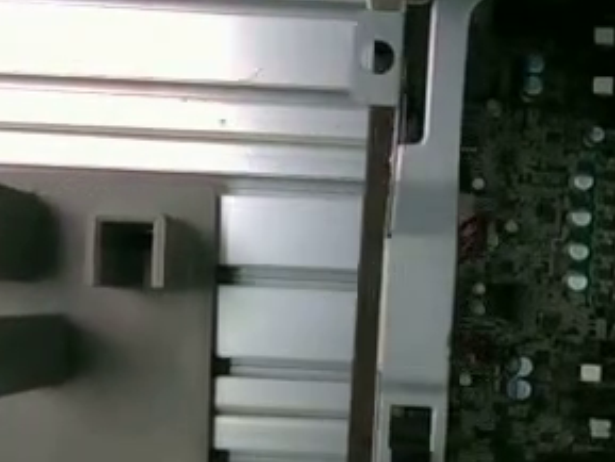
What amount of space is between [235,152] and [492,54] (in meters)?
0.119

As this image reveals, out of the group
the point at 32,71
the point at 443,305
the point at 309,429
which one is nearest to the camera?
the point at 443,305

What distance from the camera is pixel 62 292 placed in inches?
14.85

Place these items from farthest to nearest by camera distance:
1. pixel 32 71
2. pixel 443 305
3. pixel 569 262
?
1. pixel 32 71
2. pixel 569 262
3. pixel 443 305

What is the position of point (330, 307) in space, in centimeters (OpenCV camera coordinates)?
(1.1, 3.4, 37.0)

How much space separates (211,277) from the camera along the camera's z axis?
0.372 meters

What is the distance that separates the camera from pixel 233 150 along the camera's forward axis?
380 mm

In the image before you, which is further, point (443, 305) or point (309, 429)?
point (309, 429)

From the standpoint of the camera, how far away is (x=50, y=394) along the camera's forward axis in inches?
14.75

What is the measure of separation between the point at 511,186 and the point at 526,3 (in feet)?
0.243

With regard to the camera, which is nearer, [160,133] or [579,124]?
[579,124]

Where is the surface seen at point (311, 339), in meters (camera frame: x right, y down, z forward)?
(0.003, 0.047, 0.370)

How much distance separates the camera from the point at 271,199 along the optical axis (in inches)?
14.83

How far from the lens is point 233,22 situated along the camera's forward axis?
15.14 inches

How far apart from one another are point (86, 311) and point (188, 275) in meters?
0.047

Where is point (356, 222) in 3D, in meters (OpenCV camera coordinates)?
(0.022, -0.003, 0.371)

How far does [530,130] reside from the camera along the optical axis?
34.5 centimetres

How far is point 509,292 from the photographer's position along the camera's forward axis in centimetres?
34.0

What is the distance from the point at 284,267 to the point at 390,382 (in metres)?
0.181

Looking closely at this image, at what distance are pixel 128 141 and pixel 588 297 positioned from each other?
0.687 feet

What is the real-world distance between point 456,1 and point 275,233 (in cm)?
17.7

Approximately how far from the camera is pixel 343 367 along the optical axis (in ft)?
1.206

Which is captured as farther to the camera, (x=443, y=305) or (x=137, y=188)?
(x=137, y=188)
